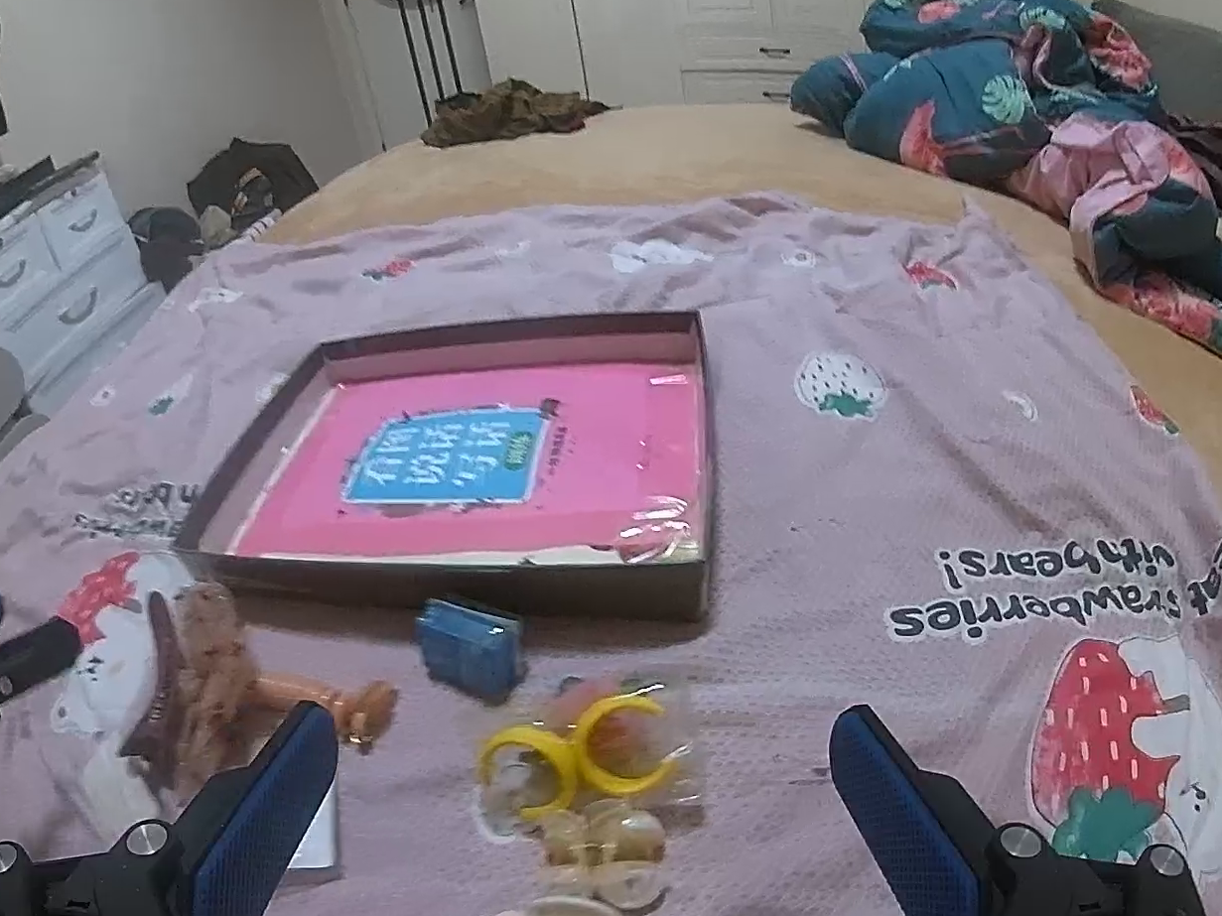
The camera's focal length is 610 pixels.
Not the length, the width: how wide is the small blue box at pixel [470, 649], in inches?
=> 1.9 inches
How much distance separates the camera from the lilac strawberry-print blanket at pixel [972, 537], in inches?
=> 10.7 inches
